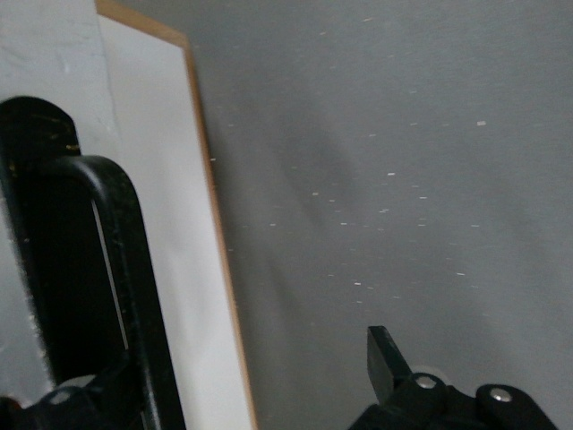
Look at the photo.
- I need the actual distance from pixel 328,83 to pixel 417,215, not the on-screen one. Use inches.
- Close to 4.2 in.
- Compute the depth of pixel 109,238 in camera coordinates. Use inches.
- It's roughly 4.4 in from the lens.
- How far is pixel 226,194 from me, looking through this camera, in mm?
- The depth is 277 mm.
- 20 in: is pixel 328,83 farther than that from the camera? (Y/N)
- N.
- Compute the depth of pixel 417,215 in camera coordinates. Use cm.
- Roughly 23.2 cm.
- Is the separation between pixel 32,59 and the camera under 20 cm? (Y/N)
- Y.
